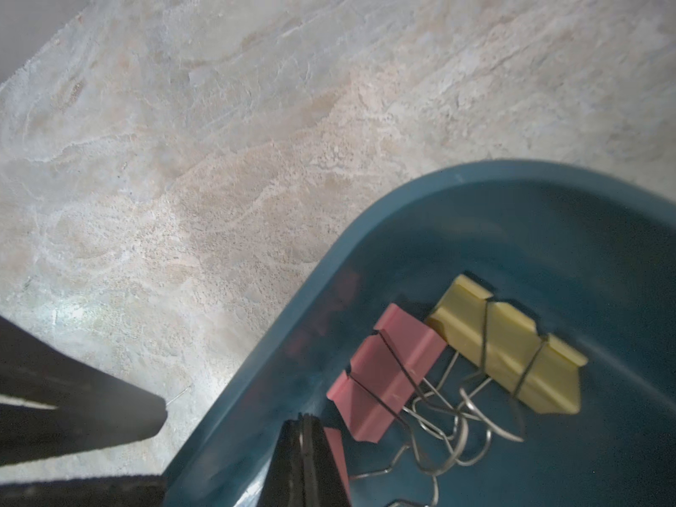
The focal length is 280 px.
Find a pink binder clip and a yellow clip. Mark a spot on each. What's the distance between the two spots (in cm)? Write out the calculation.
Pink binder clip: pixel (415, 340), depth ≈ 11.6 cm
Yellow clip: pixel (550, 389), depth ≈ 9.7 cm
Difference in the image plane ≈ 4.0 cm
Depth difference = 11.6 - 9.7 = 1.9 cm
Distance = sqrt(difference in the image plane^2 + depth difference^2) = sqrt(4.0^2 + 1.9^2) = 4.4 cm
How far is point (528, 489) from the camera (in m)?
0.11
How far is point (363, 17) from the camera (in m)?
0.17
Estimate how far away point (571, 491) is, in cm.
10.4
